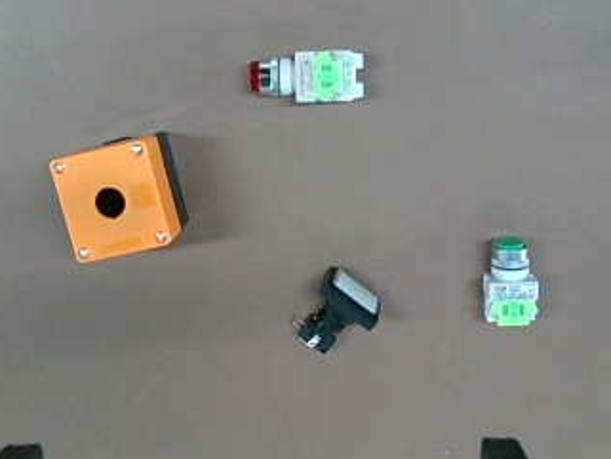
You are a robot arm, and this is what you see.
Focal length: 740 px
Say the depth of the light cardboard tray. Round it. I can't see the light cardboard tray here.
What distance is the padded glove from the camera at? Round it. I can't find the padded glove in this picture.
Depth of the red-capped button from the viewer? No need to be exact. 526 millimetres
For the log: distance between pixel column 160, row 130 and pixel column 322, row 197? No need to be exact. 135 millimetres
